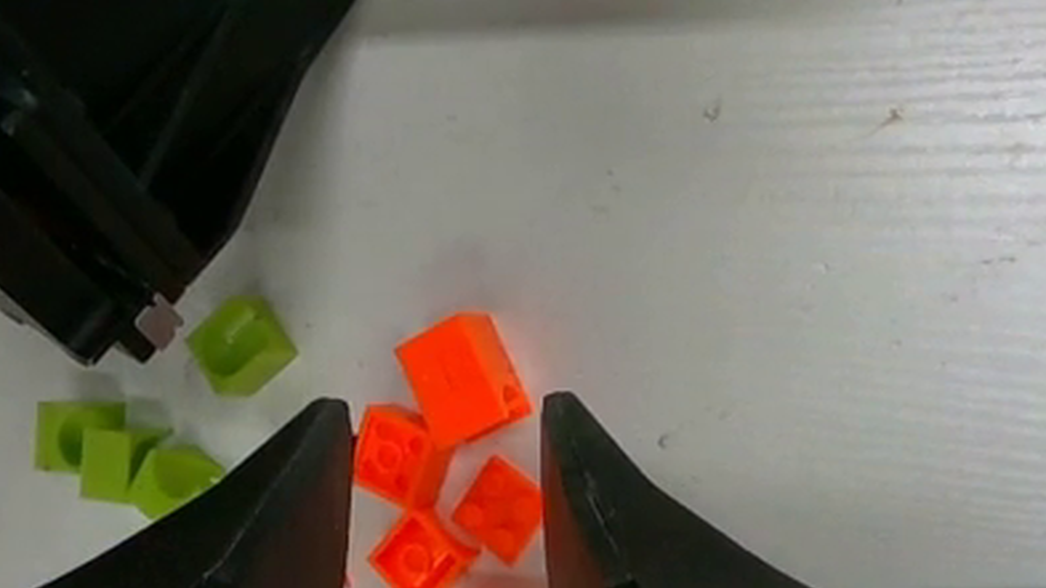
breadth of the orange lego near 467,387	0.7 inches
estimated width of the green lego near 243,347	0.8 inches
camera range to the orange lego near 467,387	7.9 inches
